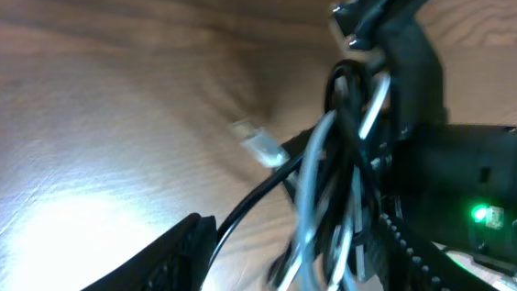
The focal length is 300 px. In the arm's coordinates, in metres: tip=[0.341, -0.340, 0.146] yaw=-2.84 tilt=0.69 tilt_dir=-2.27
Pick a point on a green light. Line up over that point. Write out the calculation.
Green light: at (483, 216)
Where the gripper would land: (174, 153)
Offset right in the image ≈ 0.060 m
Offset up in the image ≈ 0.001 m
Image right, in the arm's axes = (cos(yaw), sin(yaw)) = (cos(-2.84), sin(-2.84)) = (-0.955, -0.297)
Image up, in the arm's axes = (-sin(yaw), cos(yaw)) = (0.297, -0.955)
Move = offset right × image right + offset up × image up = 0.060 × (-0.955, -0.297) + 0.001 × (0.297, -0.955) = (-0.057, -0.019) m
New position = tip + move = (0.341, -0.340) + (-0.057, -0.019) = (0.284, -0.359) m
Length of the move = √((-0.057)² + (-0.019)²) = 0.060 m
Lined up before the move (within 0.02 m)? 0.060 ≥ 0.02, so no
